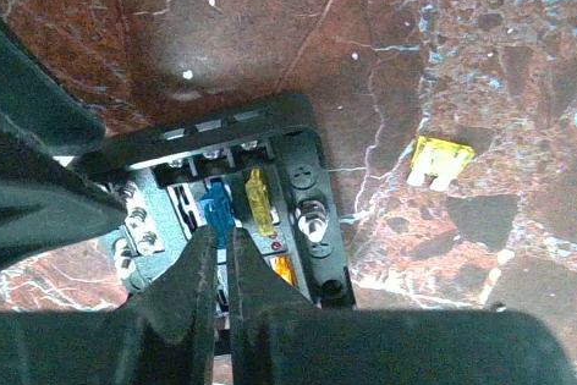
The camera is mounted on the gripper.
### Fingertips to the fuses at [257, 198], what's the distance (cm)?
1.9 centimetres

